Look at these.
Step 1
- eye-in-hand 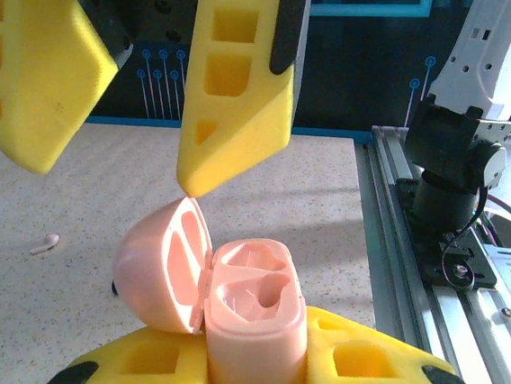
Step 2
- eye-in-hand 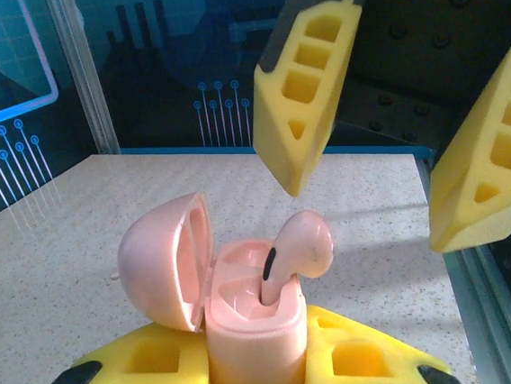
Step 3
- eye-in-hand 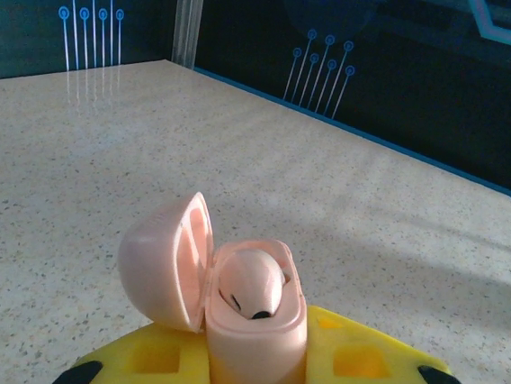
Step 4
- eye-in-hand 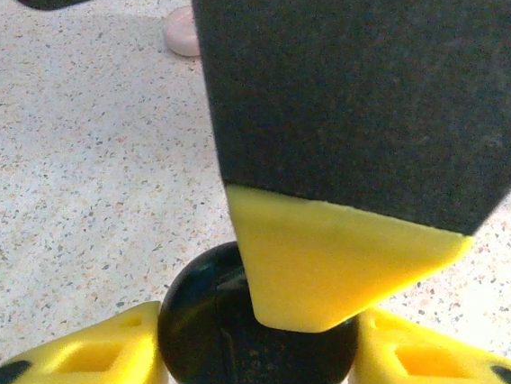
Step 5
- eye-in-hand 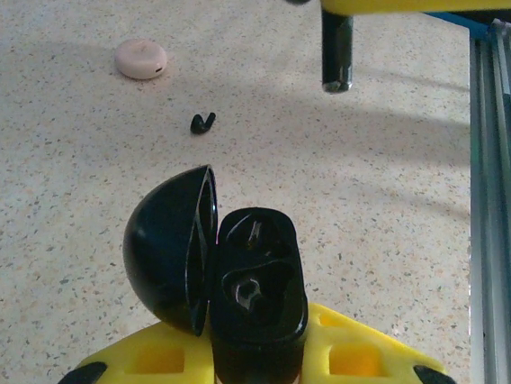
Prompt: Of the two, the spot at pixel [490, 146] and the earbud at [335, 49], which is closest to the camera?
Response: The earbud at [335, 49].

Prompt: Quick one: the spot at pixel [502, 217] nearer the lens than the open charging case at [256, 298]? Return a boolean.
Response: False

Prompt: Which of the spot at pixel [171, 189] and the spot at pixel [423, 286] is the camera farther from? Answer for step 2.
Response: The spot at pixel [171, 189].

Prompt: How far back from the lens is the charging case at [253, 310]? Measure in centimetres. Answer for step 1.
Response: 7.4 cm.

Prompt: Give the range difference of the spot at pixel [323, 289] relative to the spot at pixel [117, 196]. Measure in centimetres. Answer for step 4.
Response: -18.5 cm.

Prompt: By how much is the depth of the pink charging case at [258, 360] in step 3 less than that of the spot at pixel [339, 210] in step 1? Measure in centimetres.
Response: 39.6 cm.

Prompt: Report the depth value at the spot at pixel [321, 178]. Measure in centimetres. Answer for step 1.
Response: 52.8 cm.

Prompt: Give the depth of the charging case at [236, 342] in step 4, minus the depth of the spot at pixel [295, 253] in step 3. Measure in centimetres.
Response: -24.2 cm.

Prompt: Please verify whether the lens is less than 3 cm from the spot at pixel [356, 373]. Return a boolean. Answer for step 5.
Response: False

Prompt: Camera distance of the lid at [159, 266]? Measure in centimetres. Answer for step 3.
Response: 6.0 cm.

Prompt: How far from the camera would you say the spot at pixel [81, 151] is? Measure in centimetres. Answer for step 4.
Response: 26.3 cm.

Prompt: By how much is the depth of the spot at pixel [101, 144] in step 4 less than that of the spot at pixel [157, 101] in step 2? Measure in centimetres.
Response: 52.2 cm.

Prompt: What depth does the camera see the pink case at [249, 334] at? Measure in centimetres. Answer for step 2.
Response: 6.0 cm.

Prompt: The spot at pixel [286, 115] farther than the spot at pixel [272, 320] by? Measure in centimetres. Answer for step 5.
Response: 27.7 cm.

